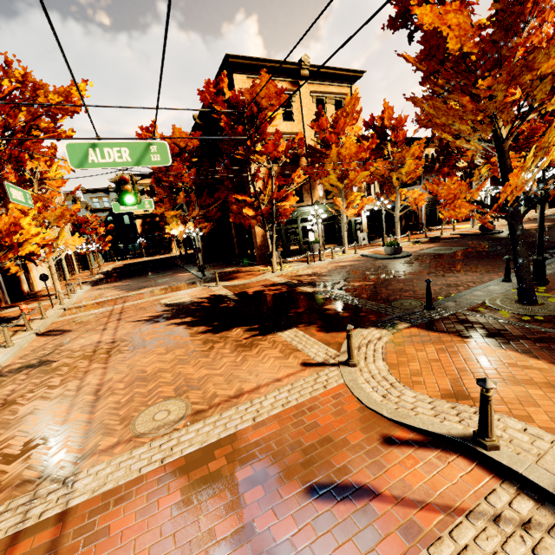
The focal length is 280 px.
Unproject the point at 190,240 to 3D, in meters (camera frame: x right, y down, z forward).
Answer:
(-17.66, -7.47, 56.22)

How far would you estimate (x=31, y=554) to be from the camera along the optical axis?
301cm

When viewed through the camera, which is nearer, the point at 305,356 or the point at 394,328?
the point at 305,356

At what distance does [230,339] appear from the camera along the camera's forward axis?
810 cm

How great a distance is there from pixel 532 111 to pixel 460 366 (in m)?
6.09

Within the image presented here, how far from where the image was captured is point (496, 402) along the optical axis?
408cm

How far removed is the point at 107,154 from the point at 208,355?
16.4ft

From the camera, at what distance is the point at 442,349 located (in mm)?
5832

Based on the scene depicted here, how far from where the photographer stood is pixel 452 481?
10.3ft

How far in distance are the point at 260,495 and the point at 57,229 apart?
39.5 metres

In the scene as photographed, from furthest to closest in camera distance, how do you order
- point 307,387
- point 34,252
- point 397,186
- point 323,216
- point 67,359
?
point 397,186 → point 323,216 → point 34,252 → point 67,359 → point 307,387

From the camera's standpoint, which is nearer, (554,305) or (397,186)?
(554,305)

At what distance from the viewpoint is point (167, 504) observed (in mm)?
3354

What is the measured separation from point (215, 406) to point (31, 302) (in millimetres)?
21253

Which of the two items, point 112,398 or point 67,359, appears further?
point 67,359

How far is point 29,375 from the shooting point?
7586mm

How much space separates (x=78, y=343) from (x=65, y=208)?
1182 cm

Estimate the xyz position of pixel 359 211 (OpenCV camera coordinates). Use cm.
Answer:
(547, -443, 1852)

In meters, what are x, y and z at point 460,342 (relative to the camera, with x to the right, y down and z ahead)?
(3.90, 1.37, 5.90)

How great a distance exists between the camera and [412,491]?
3098 millimetres

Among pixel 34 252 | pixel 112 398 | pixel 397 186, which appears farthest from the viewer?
pixel 397 186

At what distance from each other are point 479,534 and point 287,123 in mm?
23056

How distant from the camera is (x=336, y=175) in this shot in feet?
60.3
